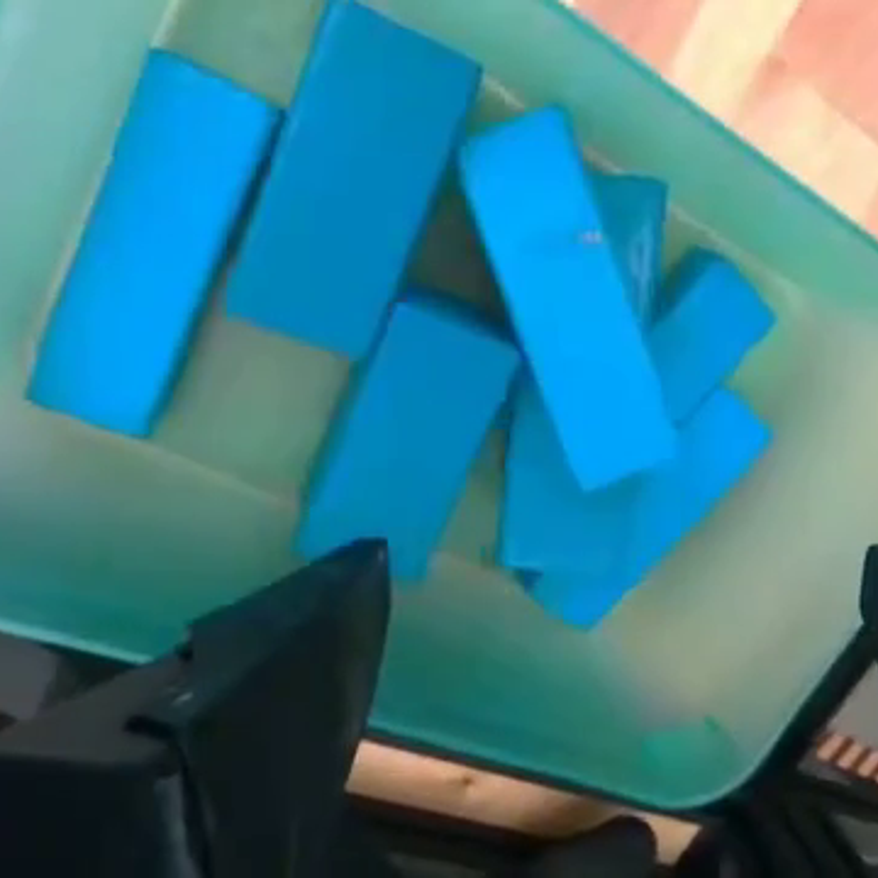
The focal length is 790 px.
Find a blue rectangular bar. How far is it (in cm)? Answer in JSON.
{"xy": [725, 437], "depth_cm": 20.2}
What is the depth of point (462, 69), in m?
0.145
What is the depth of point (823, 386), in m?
0.213
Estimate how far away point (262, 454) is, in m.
0.191
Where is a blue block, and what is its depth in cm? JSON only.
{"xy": [193, 135], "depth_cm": 14.7}
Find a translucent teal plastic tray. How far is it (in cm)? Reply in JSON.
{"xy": [59, 532], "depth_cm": 15.1}
